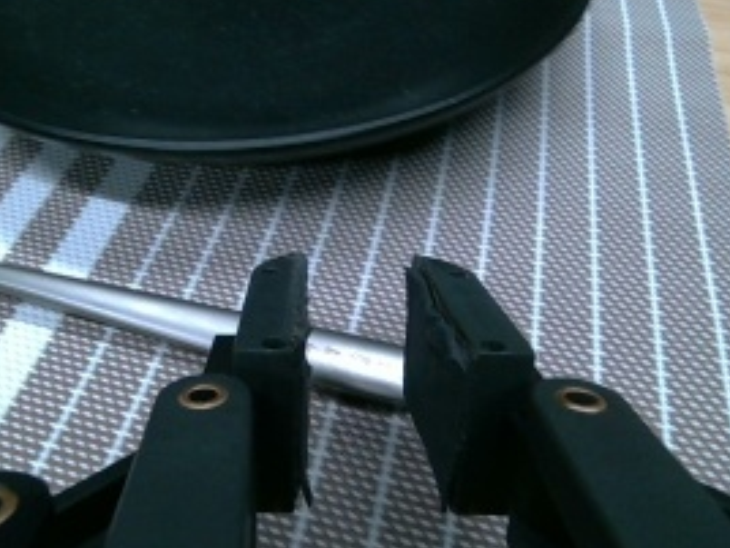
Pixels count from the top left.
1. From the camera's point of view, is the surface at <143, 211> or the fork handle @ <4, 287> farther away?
The surface at <143, 211>, by depth.
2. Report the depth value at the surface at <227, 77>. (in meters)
Somewhere near 0.171m.
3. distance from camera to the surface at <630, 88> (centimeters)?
Approximately 18.9cm.
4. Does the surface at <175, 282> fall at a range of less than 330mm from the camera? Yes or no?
Yes
